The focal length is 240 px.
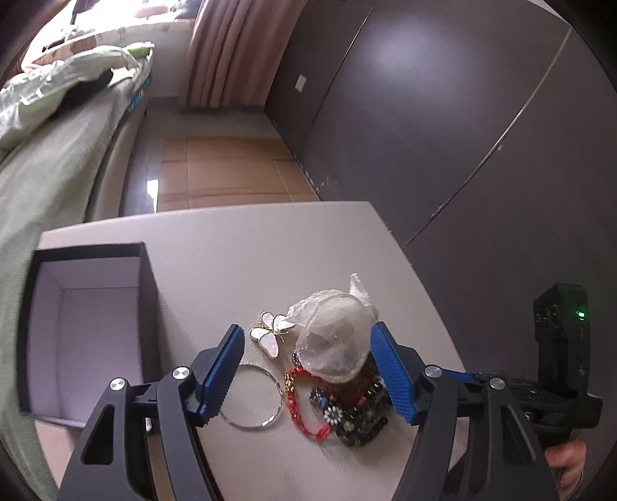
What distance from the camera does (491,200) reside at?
1.409ft

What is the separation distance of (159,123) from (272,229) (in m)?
1.34

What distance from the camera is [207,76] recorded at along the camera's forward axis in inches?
37.54

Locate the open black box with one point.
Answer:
(83,332)

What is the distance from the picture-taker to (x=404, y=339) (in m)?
0.22

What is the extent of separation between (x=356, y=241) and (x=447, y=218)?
0.43 meters

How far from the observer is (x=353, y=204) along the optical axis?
320mm

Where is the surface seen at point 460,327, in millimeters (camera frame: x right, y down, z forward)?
(425, 177, 549)

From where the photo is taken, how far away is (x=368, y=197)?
795 millimetres

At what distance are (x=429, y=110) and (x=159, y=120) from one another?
4.514ft

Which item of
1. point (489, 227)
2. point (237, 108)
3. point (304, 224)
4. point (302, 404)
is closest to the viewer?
point (302, 404)

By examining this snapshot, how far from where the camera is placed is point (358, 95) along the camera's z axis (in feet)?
2.34

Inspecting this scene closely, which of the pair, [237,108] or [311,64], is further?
[237,108]

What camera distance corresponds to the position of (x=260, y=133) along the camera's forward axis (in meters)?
1.22

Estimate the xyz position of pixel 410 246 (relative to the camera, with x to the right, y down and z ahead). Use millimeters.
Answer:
(309, -54, 676)

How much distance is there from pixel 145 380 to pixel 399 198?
74.3cm

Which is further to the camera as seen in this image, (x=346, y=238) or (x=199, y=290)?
(x=346, y=238)

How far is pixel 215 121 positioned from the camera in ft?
3.79
